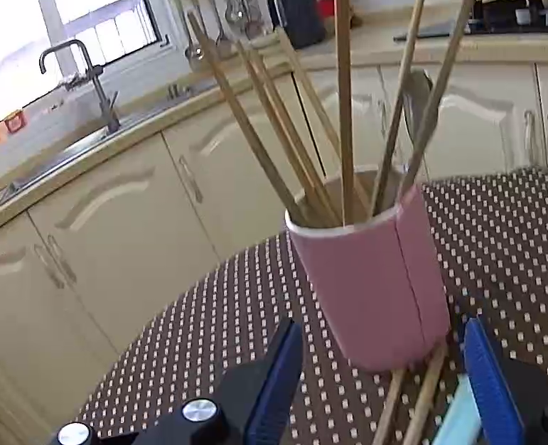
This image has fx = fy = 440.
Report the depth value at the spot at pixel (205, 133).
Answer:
It's 1214 millimeters away.
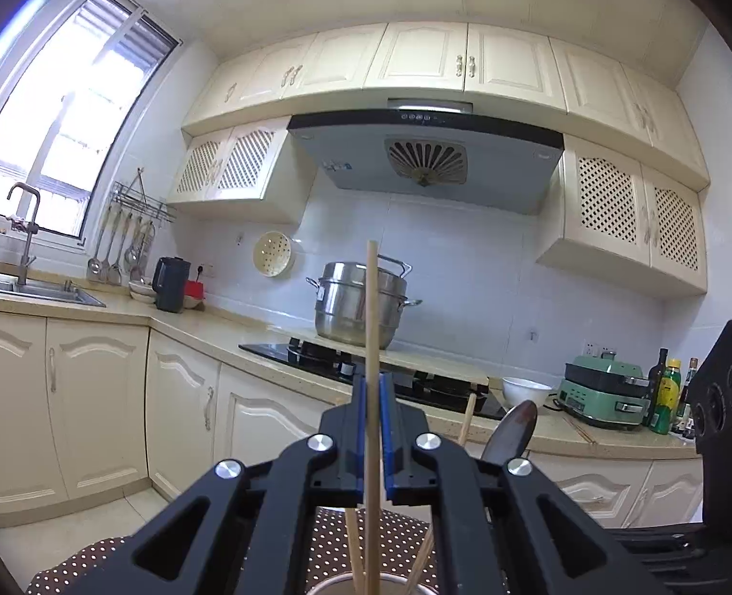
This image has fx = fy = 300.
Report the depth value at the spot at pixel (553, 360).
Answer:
It's 991 millimeters away.
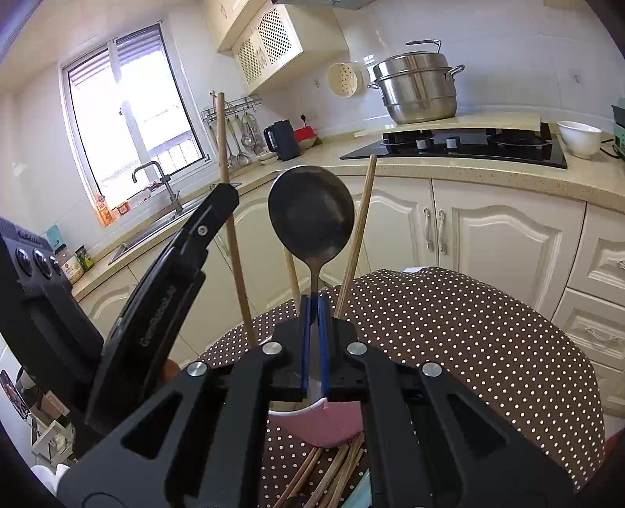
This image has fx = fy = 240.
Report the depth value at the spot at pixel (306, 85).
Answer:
It's 1423 millimeters away.
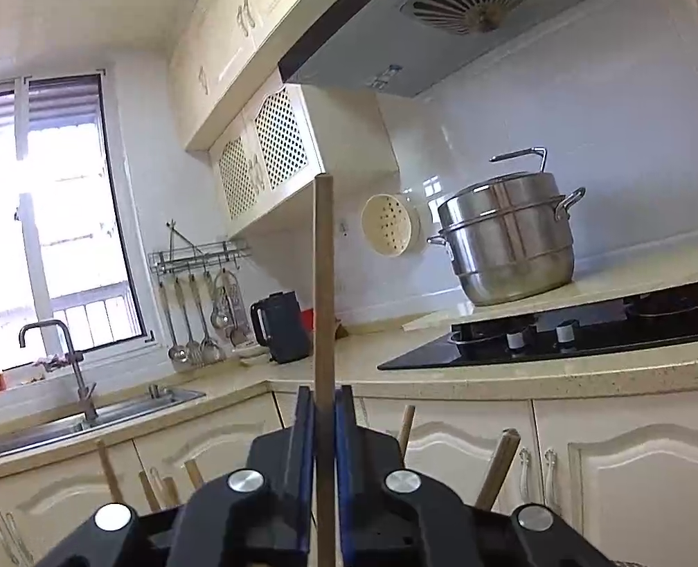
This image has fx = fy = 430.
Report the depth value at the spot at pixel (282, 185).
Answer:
It's 1435 millimeters away.
